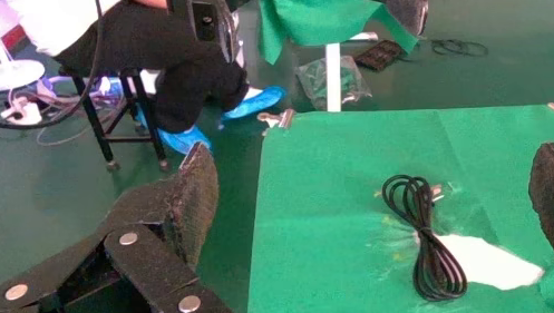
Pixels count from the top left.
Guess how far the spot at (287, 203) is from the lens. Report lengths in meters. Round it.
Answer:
0.75 meters
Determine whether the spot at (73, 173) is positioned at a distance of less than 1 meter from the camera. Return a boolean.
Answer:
False
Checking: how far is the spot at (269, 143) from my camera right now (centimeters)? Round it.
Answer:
89 centimeters
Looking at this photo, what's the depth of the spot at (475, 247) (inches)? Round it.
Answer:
25 inches
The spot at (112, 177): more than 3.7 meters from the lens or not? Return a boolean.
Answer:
False
